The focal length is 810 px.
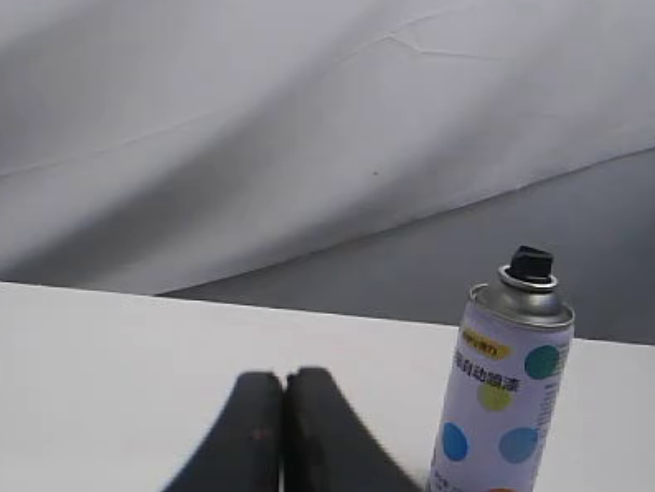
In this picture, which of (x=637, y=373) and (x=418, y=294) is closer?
(x=637, y=373)

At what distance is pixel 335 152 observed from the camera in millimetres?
943

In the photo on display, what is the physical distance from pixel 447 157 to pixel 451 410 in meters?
0.543

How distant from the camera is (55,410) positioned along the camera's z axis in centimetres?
52.0

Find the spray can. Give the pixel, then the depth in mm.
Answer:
(505,411), 450 mm

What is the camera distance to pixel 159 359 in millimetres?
605

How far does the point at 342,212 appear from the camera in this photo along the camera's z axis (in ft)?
3.158

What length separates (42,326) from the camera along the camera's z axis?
626 mm

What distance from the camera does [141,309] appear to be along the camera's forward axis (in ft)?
2.238

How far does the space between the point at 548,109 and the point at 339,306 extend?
342 mm

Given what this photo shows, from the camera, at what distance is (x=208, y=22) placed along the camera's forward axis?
870 mm

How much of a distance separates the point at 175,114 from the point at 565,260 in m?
0.519

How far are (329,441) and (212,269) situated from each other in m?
0.882

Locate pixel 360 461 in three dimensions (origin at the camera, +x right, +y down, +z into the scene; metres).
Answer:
(0.004, 0.024, 0.092)

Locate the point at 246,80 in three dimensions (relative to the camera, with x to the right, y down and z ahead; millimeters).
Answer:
(-90, -184, 895)

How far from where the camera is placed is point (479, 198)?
994 mm

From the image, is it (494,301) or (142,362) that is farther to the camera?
(142,362)

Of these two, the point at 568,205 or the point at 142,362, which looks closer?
the point at 142,362
